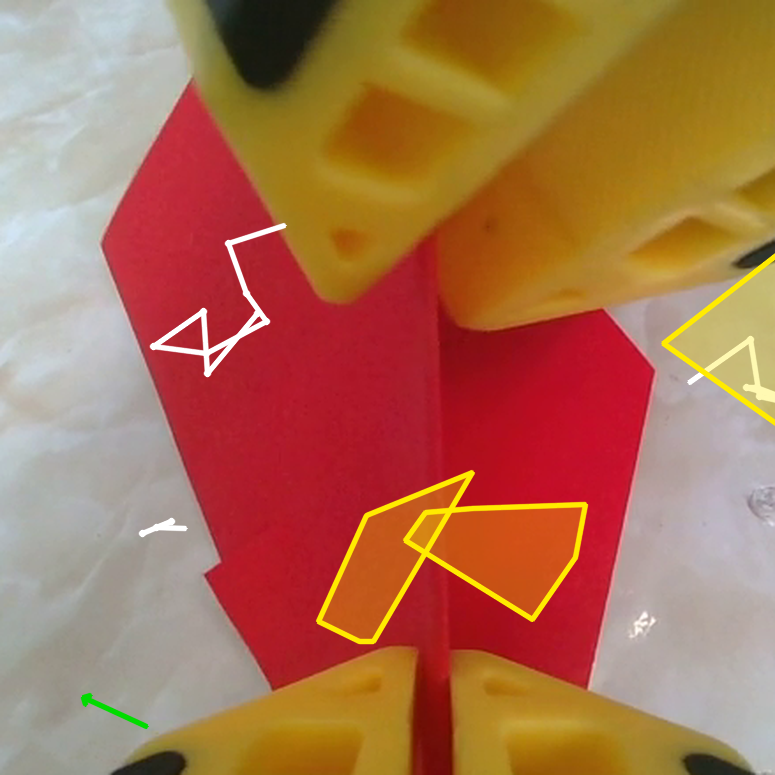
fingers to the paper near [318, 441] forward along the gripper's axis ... 5 cm.
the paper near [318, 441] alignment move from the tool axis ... Left by 2 cm and up by 1 cm.
